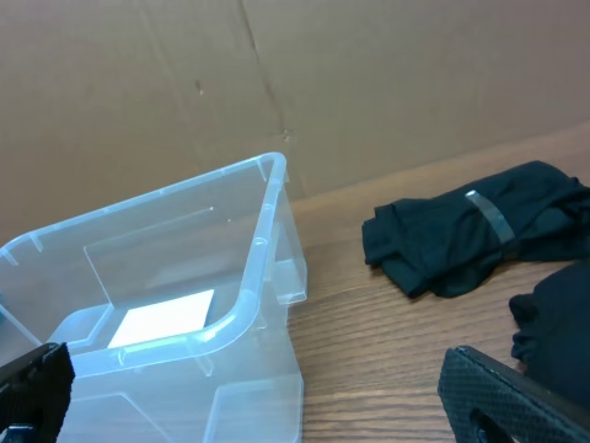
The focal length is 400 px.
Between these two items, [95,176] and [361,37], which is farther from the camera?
[95,176]

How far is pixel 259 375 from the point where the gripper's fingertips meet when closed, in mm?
147

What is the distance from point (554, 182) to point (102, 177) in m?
0.639

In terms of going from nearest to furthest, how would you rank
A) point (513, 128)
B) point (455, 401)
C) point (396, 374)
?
point (455, 401) < point (396, 374) < point (513, 128)

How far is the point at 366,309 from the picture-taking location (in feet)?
1.244

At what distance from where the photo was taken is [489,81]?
1.820ft

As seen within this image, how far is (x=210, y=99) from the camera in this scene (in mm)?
592

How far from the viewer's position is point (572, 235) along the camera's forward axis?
352 millimetres

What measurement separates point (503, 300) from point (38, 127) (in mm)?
705

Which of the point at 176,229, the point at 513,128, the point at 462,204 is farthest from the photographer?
the point at 513,128

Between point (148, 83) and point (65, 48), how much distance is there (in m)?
0.136

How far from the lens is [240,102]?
0.592 m

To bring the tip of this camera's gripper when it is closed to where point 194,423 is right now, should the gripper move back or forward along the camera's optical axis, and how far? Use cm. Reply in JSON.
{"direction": "forward", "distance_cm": 14.6}

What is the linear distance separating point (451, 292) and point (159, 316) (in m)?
0.317

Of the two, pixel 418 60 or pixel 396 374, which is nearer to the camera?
pixel 396 374

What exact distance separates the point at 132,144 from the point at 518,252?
1.827 feet

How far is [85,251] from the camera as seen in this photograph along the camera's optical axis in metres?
0.489

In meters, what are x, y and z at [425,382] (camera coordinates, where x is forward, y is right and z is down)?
(0.294, 0.092, 0.115)

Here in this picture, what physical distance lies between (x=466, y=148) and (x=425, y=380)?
40.3 cm

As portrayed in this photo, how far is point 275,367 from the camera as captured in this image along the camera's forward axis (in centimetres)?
25.7

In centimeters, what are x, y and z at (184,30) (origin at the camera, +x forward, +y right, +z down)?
(54.8, -15.6, -27.1)

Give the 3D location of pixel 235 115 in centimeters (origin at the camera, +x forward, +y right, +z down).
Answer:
(60.0, -9.2, -16.2)

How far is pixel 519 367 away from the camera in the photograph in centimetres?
28.3

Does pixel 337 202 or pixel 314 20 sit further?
pixel 337 202

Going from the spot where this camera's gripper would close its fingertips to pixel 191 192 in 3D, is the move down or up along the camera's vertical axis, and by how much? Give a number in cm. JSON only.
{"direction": "up", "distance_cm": 6.7}

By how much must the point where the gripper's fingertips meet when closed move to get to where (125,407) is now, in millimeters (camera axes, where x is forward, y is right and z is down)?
(136, -92, 78)

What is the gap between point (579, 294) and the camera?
0.896 ft
